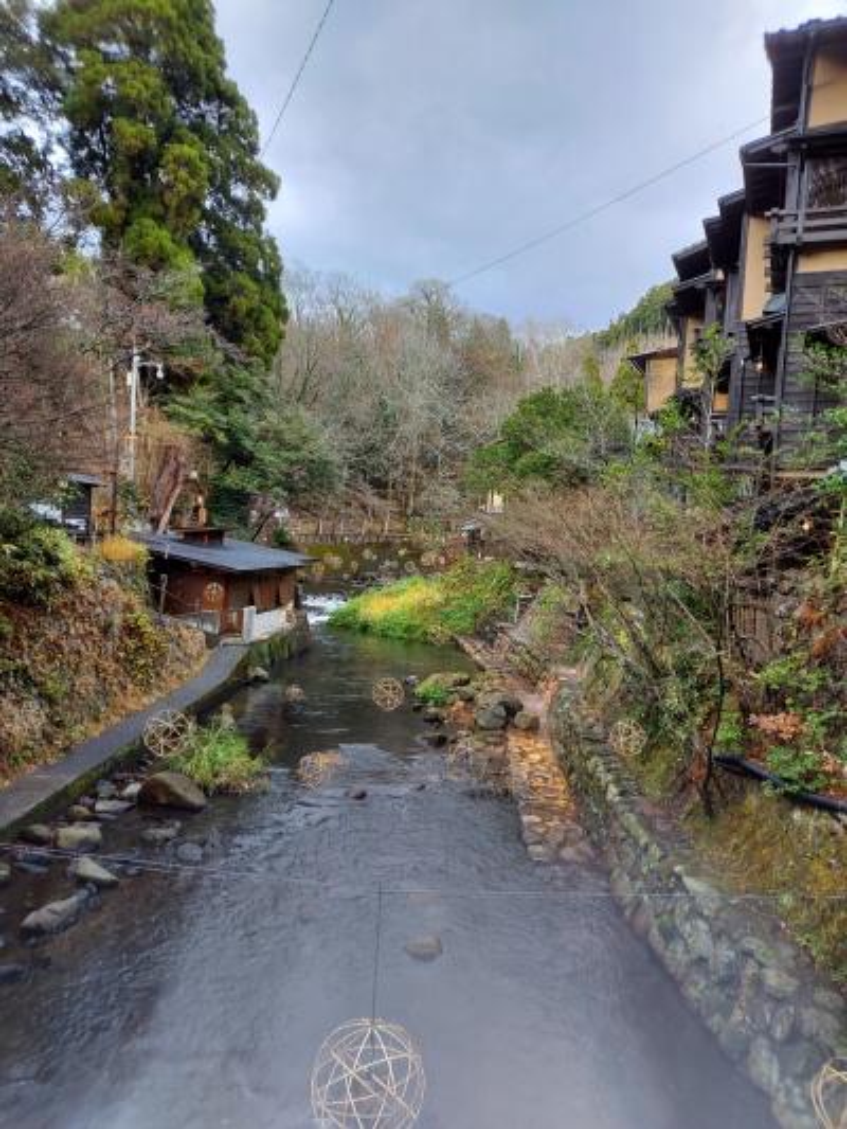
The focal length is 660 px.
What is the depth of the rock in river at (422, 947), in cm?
639.1
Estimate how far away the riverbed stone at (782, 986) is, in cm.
450.0
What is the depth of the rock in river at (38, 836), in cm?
755.1
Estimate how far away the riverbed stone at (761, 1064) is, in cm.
451.2
